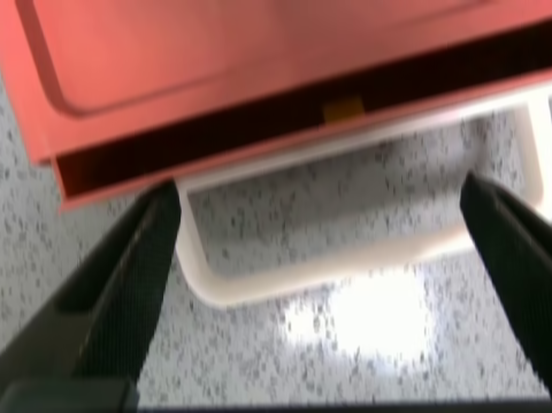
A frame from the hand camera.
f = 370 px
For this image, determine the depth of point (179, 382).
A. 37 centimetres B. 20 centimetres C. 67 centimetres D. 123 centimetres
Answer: B
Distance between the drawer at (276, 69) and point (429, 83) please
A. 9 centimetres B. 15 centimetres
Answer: A
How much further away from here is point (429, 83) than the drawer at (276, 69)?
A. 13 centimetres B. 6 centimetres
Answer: B
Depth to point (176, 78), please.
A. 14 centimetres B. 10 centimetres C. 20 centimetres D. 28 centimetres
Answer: B
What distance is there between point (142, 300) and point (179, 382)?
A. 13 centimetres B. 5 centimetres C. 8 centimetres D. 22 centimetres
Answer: A
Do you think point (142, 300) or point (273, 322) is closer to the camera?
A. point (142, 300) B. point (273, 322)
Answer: A
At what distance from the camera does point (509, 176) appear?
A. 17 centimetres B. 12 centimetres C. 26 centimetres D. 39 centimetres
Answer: A
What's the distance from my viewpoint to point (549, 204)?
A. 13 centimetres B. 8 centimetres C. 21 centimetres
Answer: A
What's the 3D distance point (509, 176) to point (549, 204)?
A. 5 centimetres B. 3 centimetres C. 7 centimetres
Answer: A
